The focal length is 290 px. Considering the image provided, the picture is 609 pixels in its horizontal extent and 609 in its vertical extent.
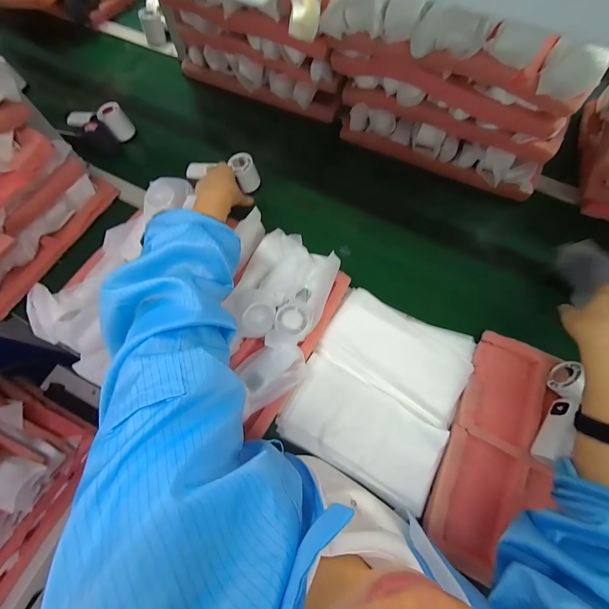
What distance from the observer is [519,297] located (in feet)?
2.47

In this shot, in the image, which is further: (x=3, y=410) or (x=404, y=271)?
(x=404, y=271)

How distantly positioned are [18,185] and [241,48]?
21.49 inches

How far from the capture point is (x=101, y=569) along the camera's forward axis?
13.3cm

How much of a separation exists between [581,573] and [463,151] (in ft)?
2.15

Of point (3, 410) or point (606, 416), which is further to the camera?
point (3, 410)

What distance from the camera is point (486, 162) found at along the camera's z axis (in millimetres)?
577

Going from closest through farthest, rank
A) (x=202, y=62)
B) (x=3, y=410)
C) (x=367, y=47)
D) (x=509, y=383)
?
1. (x=509, y=383)
2. (x=367, y=47)
3. (x=3, y=410)
4. (x=202, y=62)

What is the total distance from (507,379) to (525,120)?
0.44 metres

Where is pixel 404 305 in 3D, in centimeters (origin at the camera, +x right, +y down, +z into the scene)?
(37.9, 0.2, 108.4)

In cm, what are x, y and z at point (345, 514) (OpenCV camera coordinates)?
(2.4, 12.3, 16.8)

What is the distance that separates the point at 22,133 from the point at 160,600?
673 millimetres

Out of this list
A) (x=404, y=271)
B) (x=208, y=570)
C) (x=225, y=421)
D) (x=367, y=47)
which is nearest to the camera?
(x=208, y=570)

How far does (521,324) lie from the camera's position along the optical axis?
2.496 ft

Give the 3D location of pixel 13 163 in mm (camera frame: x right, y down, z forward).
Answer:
(-472, -229, 464)

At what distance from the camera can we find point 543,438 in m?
0.40

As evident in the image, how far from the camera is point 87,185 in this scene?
582mm

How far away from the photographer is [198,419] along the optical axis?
205mm

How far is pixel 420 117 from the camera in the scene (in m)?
0.60

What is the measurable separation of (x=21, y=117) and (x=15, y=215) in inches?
6.27

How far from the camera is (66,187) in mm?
558

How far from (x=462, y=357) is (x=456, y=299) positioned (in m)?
0.52

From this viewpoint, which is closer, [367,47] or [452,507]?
[452,507]
